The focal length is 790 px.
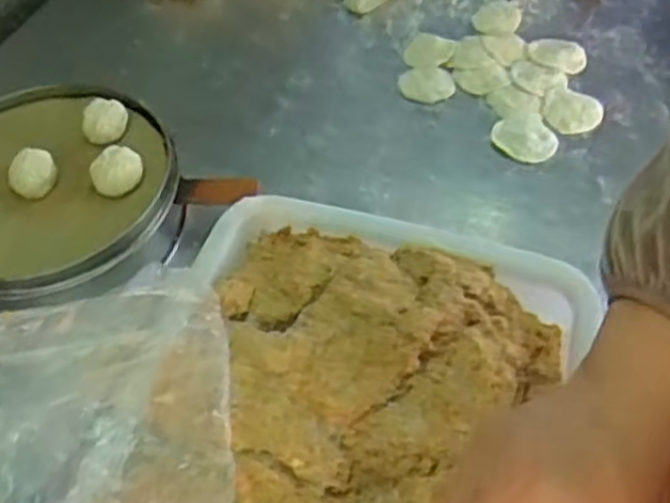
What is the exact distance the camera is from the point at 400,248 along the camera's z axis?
1.892 feet

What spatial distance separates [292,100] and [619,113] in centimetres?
34.1

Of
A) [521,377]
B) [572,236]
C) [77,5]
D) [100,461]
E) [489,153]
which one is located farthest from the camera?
[77,5]

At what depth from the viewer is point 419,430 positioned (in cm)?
48.7

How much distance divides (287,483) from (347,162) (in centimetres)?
38.3

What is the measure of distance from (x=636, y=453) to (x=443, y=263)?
23.6 centimetres

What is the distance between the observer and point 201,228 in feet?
2.375

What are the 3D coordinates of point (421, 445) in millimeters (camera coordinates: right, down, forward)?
(52, 115, 485)

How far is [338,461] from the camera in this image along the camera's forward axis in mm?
490

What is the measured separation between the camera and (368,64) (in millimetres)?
892

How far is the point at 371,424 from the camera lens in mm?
499

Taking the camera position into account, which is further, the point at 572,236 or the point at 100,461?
the point at 572,236

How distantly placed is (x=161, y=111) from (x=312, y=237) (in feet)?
1.044

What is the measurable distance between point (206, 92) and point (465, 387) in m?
0.491

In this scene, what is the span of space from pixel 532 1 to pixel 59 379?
2.339 ft

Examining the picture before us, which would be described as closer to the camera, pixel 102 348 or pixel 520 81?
pixel 102 348

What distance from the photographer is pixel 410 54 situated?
86.2 centimetres

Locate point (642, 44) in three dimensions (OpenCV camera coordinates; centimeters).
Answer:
(33.6, -22.7, 85.6)

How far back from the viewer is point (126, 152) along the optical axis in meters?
0.692

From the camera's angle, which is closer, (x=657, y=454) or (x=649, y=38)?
(x=657, y=454)

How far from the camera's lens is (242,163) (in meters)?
0.783

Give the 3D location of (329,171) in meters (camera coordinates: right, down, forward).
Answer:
(-0.006, -0.080, 0.777)

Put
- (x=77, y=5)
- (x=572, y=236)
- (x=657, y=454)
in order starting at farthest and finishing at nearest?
(x=77, y=5) → (x=572, y=236) → (x=657, y=454)
